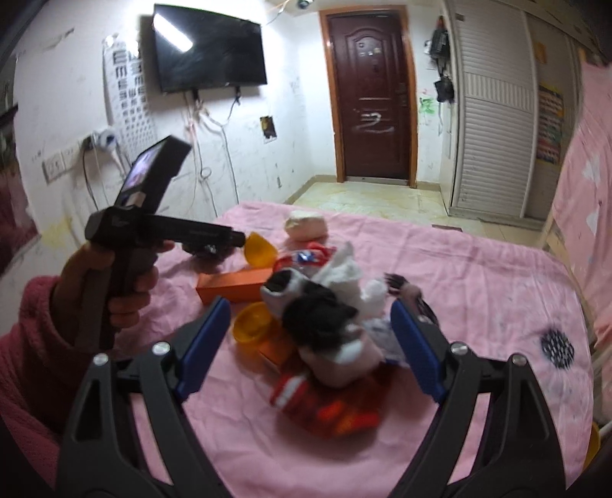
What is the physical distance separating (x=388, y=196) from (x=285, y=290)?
2289mm

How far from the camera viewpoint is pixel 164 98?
840mm

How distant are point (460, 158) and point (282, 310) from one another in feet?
6.377

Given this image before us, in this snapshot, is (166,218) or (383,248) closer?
(166,218)

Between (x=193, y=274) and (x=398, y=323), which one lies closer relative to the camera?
(x=398, y=323)

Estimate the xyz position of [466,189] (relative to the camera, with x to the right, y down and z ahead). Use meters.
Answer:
(1.303, -0.436, 1.621)

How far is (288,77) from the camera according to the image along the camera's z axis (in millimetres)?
1891

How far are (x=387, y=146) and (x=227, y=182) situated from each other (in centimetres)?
177.0

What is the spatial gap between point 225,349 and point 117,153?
1.023 m

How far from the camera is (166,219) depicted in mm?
169

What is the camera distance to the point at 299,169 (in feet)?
7.871

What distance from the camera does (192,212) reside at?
1.183 metres

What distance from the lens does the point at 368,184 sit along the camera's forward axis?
2.511 meters

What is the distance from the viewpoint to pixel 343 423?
10.6 centimetres

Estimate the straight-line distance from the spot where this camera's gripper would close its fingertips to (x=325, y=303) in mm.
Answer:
10

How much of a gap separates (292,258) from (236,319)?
73 mm

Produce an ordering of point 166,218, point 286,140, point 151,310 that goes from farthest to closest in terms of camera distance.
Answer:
point 286,140 → point 151,310 → point 166,218

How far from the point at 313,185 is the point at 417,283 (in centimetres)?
255.9

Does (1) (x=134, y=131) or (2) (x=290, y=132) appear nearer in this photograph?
(1) (x=134, y=131)

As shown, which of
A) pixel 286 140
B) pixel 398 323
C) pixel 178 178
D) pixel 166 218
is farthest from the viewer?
pixel 286 140

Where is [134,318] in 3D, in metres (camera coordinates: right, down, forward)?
(-0.168, 0.073, 0.169)

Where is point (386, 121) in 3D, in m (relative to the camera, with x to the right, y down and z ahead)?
(0.813, -1.281, 2.193)

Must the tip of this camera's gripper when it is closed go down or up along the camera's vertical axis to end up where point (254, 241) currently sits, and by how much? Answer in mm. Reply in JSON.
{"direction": "up", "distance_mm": 37}

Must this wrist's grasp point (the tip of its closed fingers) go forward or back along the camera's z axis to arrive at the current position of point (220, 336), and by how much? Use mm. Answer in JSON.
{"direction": "back", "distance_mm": 34}

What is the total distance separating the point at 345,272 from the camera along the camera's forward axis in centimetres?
17.7

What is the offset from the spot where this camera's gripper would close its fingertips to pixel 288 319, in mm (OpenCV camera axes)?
(-14, 11, 9)

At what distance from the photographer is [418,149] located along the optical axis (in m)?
2.143
